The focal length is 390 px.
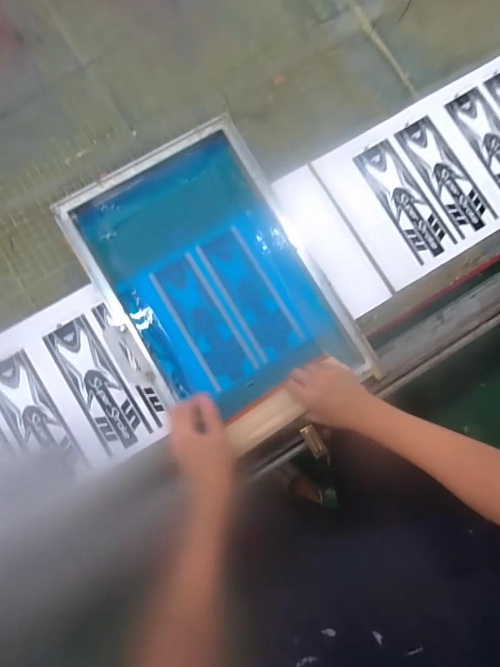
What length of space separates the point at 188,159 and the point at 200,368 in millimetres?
432

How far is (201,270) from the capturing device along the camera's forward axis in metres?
0.793

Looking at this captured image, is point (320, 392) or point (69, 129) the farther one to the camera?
point (69, 129)

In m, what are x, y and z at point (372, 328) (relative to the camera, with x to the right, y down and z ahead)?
(0.253, -0.010, 0.799)

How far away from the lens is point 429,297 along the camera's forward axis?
81.1 cm

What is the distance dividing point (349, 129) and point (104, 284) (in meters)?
0.615

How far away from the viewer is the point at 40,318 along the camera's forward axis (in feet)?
2.603

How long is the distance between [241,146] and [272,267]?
26.0cm

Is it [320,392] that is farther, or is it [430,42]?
[430,42]

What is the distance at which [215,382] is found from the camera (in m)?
0.772

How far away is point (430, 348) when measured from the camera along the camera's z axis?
810 millimetres

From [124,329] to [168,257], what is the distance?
174 mm

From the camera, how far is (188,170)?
0.807 m

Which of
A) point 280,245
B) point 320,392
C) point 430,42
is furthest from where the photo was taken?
point 430,42

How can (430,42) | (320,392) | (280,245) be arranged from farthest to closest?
(430,42) > (280,245) > (320,392)

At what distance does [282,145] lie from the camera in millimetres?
815

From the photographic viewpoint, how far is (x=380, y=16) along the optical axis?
2.809ft

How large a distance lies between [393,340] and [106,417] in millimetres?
599

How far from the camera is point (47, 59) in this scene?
84.5cm

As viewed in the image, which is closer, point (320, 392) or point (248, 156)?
point (320, 392)

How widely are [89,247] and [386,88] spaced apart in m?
0.736

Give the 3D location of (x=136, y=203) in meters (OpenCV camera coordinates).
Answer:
(-0.237, -0.273, 0.811)

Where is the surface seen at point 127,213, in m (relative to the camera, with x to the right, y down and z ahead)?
(-0.255, -0.250, 0.808)
